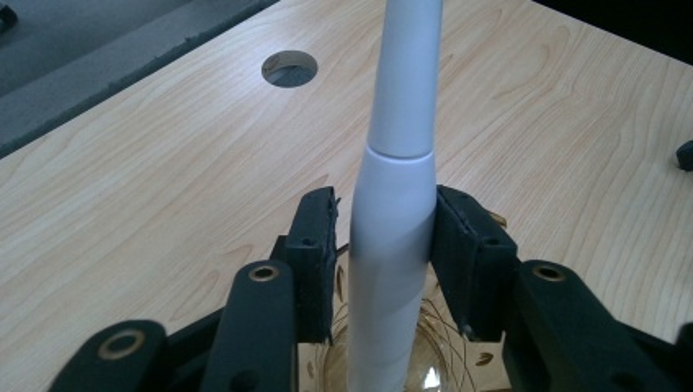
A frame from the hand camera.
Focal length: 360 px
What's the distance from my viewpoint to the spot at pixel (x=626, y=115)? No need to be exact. Approximately 0.29 m
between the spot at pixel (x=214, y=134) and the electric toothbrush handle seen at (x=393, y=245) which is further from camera The spot at pixel (x=214, y=134)
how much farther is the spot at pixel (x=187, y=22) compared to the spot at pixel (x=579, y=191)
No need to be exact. Approximately 1.06 m
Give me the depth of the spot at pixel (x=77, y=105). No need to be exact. Approximately 1.09 m
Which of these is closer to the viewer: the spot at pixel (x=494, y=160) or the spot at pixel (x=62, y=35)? The spot at pixel (x=494, y=160)
